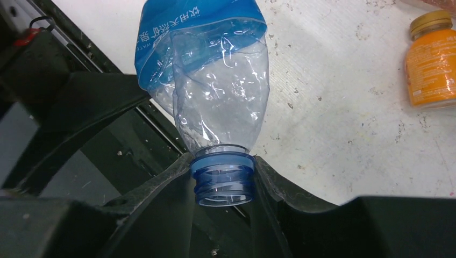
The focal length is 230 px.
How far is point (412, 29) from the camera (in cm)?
30.7
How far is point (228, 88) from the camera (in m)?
0.12
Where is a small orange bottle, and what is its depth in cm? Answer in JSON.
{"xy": [431, 55], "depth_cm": 27.6}
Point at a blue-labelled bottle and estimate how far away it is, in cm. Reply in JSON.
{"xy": [201, 64], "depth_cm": 12.5}
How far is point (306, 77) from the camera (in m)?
0.36
